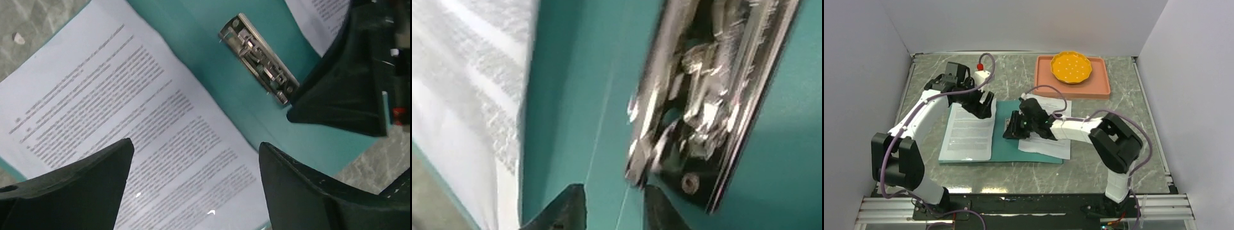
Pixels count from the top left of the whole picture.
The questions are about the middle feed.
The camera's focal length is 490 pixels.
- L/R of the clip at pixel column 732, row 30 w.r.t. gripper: Right
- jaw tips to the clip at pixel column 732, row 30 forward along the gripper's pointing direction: 4 centimeters
